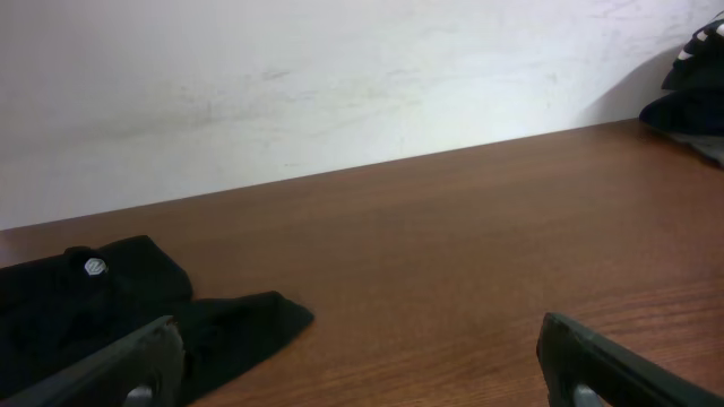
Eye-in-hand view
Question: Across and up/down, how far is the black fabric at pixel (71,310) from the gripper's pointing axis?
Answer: left: 255 mm / down: 151 mm

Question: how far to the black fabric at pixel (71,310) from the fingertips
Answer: 343 mm

